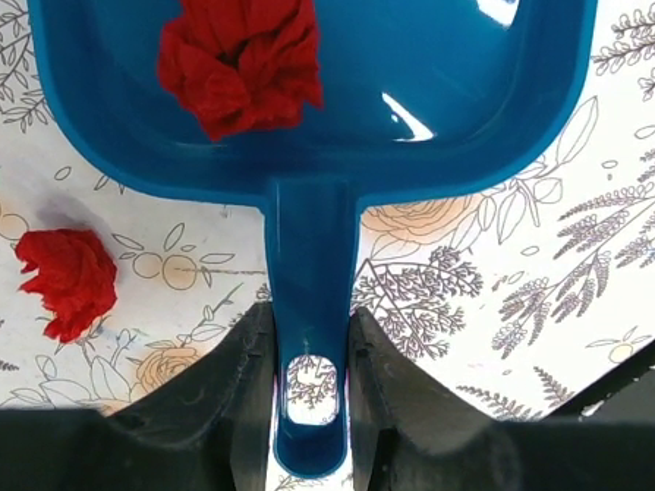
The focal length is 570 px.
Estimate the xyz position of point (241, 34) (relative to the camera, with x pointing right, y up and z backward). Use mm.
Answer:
(-18, 43, -116)

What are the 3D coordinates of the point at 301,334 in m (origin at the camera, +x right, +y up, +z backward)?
(-0.006, -0.021, -0.136)

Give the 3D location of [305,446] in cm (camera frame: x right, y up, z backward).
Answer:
(-0.6, -5.1, -14.4)

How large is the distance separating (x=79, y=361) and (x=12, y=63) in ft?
0.325

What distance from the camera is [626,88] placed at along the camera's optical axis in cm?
16.0

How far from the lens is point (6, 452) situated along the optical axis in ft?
0.108

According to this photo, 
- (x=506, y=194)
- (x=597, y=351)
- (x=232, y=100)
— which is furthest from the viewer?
(x=597, y=351)

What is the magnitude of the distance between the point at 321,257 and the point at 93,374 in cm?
11.3

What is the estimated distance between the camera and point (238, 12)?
0.115 meters

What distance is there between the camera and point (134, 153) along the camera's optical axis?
131 millimetres

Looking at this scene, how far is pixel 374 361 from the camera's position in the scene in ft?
0.340

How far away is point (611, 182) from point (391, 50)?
0.276 feet

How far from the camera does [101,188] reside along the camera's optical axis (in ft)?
0.546

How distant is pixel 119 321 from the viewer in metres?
0.188

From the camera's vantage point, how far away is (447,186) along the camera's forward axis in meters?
0.127

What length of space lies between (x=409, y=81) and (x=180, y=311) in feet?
0.340

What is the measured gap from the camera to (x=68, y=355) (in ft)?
0.633

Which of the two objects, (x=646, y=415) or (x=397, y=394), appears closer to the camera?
(x=397, y=394)

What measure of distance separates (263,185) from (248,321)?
0.031 m

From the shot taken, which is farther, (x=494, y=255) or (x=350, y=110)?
(x=494, y=255)

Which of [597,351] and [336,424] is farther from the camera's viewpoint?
[597,351]

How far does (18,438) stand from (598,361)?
0.209 metres

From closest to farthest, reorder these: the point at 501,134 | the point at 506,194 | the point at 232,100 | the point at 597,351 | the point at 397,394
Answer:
the point at 397,394 < the point at 232,100 < the point at 501,134 < the point at 506,194 < the point at 597,351
